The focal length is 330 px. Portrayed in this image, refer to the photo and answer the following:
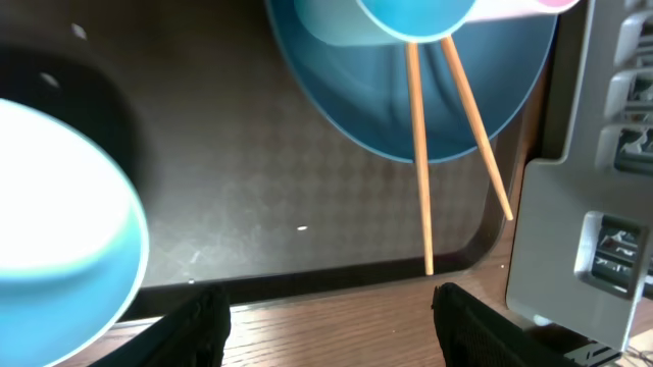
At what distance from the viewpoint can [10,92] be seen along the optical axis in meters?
0.15

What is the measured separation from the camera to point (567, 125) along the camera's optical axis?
0.28 m

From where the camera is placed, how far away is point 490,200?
29.9cm

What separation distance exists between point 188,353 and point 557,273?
1.072 feet

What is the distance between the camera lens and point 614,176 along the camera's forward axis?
0.831 feet

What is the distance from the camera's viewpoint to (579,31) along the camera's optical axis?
26.6 centimetres

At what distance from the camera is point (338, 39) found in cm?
18.0

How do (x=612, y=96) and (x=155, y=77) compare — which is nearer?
(x=155, y=77)

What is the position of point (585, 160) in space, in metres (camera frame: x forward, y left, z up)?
(0.270, -0.211, 0.019)

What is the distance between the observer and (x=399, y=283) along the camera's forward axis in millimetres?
267

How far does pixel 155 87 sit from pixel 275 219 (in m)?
0.10

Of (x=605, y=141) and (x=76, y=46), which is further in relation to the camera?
(x=605, y=141)

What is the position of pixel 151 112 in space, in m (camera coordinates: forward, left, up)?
(0.178, 0.096, 0.039)

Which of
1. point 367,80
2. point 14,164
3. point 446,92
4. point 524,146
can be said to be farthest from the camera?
point 524,146

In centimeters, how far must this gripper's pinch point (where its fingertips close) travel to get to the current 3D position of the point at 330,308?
17.4

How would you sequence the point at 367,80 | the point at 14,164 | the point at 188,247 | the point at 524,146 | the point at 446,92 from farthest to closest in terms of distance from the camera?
1. the point at 524,146
2. the point at 446,92
3. the point at 367,80
4. the point at 188,247
5. the point at 14,164

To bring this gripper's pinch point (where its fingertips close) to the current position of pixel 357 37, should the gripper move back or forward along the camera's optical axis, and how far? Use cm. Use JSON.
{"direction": "forward", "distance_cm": 6.3}

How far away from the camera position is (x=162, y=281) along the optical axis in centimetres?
20.0

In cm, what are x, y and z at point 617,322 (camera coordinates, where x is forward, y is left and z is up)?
(26.1, -23.0, -11.0)

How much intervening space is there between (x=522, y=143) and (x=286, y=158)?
0.742 ft

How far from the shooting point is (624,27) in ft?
0.78

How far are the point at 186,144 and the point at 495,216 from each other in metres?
0.26

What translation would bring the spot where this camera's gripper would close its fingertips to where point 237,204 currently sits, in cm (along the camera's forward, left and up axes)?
(11.3, 5.7, 2.1)

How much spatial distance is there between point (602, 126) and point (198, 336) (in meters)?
0.31

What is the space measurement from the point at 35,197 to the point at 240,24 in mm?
136

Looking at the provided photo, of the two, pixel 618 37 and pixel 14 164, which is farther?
pixel 618 37

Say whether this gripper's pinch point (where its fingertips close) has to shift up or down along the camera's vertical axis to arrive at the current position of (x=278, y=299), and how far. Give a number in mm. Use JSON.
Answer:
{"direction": "down", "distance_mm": 43}
